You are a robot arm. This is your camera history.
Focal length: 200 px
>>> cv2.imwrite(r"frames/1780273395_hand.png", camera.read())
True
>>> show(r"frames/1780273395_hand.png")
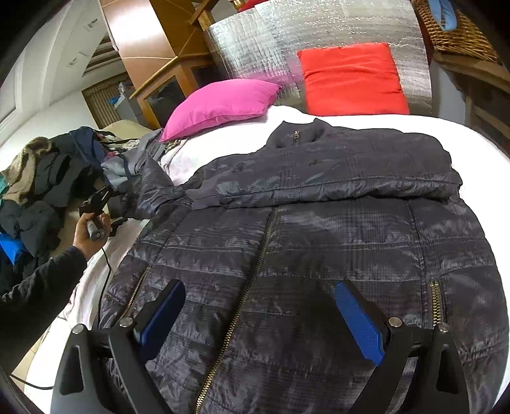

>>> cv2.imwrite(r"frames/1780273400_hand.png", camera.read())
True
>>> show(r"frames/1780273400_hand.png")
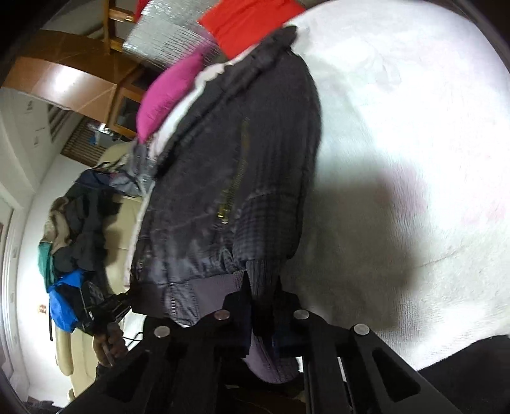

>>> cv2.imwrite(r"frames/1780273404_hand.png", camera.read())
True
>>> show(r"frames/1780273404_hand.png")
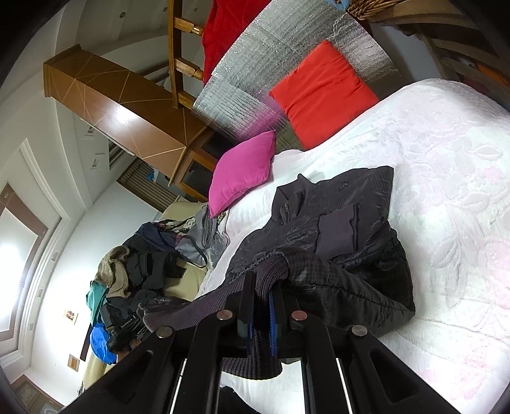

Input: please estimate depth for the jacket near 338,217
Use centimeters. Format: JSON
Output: {"value_cm": 33}
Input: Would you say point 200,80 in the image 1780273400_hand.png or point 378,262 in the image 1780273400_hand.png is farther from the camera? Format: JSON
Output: {"value": "point 200,80 in the image 1780273400_hand.png"}
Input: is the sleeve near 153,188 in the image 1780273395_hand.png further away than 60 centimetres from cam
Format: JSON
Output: {"value": false}
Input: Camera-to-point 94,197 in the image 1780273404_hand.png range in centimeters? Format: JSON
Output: {"value_cm": 310}
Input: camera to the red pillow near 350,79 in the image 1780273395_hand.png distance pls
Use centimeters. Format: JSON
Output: {"value_cm": 50}
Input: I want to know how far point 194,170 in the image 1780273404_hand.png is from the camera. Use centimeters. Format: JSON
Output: {"value_cm": 116}
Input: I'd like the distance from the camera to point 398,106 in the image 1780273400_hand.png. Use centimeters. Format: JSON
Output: {"value_cm": 10}
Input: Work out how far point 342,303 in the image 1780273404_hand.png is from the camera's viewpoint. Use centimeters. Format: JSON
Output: {"value_cm": 12}
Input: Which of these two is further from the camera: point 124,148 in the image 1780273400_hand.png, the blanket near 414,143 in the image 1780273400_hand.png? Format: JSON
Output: {"value": "point 124,148 in the image 1780273400_hand.png"}
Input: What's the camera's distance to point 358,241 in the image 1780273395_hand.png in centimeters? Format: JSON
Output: {"value_cm": 17}
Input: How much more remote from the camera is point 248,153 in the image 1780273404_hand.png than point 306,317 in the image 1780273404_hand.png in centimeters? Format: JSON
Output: {"value_cm": 72}
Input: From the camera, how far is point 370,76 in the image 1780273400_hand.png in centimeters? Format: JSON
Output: {"value_cm": 13}
